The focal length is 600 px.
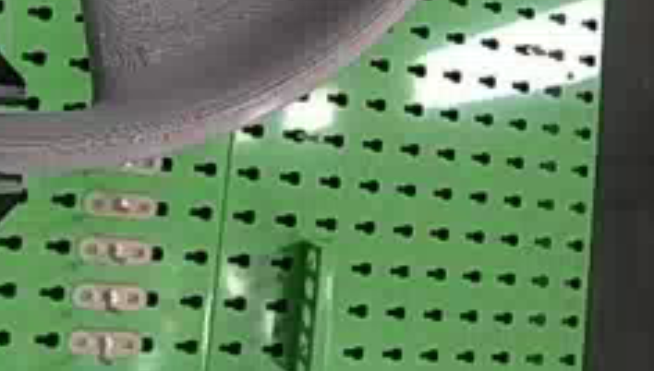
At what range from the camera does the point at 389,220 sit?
74.2 cm

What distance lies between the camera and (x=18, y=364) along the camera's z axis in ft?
1.999

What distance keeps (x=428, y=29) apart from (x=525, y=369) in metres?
0.449

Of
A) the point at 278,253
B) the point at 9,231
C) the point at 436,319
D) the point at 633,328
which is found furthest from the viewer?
the point at 633,328

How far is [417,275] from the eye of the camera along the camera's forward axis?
0.754 meters

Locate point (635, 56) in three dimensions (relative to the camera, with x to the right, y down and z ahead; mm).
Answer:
(462, -196, 937)

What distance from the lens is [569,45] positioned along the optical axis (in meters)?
0.822

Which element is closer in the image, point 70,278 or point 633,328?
point 70,278

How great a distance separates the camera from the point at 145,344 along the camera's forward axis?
0.665 metres

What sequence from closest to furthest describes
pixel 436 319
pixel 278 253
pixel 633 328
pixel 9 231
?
pixel 9 231
pixel 278 253
pixel 436 319
pixel 633 328

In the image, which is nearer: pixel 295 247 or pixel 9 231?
pixel 9 231

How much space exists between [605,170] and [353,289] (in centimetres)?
45.1

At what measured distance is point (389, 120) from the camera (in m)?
0.739

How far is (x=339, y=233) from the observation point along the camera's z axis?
28.35 inches

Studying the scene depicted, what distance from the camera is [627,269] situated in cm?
94.0

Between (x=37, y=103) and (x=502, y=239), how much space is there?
586mm

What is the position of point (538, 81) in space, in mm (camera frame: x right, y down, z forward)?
(275, -137, 807)

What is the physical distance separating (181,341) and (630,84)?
746mm

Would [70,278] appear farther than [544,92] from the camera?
No

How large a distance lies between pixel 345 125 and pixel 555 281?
348 millimetres

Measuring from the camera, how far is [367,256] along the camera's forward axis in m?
0.732

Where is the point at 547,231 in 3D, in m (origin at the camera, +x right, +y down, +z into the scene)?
(0.282, 0.058, 0.813)

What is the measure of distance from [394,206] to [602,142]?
38.1 cm
